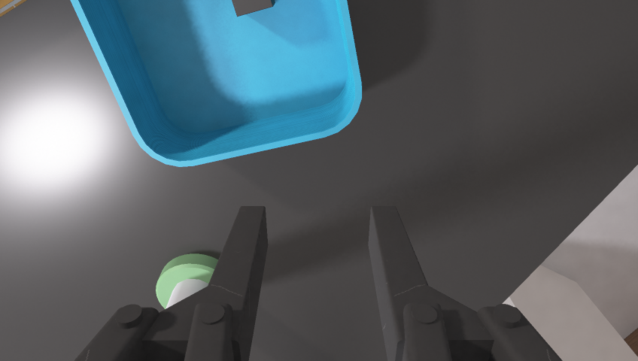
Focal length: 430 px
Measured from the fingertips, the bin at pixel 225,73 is 31.4cm away.
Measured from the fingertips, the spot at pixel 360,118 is 31.9cm away.
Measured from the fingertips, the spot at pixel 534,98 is 38.2cm away.
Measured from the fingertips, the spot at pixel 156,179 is 37.5cm away.
